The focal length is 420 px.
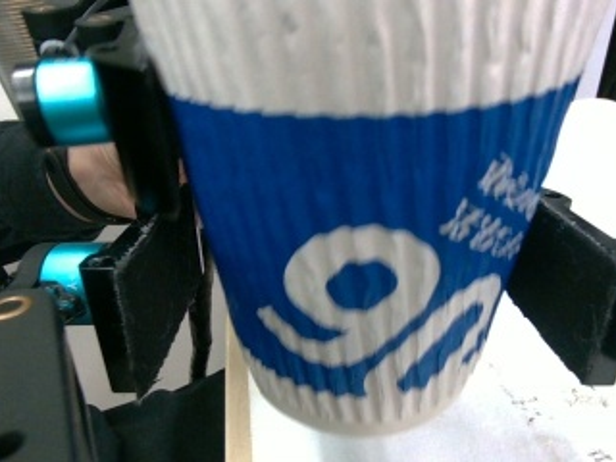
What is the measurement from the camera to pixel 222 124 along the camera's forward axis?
67mm

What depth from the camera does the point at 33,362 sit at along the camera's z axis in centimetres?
5.7

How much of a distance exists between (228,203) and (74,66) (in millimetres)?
35

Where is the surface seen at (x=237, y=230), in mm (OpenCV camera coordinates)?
(-13, 0, 78)

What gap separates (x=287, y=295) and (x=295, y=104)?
0.124 feet

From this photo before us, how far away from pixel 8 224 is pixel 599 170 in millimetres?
524

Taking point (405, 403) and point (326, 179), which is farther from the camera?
point (405, 403)

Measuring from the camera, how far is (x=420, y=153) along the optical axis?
0.201 feet

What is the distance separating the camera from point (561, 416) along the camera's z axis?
21.1cm

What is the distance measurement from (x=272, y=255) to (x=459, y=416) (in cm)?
19.0

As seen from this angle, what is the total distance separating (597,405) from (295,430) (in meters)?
0.159

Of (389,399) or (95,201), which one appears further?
(95,201)

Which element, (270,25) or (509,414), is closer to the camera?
(270,25)

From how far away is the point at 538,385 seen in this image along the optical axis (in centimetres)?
22.7

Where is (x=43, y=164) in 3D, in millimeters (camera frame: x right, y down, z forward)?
(-150, -38, 238)

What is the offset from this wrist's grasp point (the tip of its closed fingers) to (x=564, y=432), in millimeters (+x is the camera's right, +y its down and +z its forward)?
(117, 93, 92)

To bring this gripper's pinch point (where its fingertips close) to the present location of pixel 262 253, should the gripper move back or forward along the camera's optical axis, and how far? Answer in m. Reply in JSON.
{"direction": "back", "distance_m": 0.034}

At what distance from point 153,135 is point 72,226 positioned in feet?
0.742

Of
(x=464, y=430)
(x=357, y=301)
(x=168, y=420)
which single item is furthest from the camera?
(x=168, y=420)

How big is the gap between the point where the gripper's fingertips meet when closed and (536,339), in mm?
201

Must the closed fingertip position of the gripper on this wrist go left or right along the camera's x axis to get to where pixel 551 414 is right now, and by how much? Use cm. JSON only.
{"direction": "right", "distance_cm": 11.5}

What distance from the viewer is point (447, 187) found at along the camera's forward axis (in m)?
0.065

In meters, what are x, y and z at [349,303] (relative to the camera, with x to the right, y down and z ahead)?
(0.008, 0.014, 0.080)

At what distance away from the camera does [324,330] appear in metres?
0.085

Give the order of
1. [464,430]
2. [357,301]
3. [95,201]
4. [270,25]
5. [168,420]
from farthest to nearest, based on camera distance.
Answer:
[168,420], [95,201], [464,430], [357,301], [270,25]

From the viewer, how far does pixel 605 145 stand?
0.472 meters

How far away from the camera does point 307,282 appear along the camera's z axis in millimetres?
79
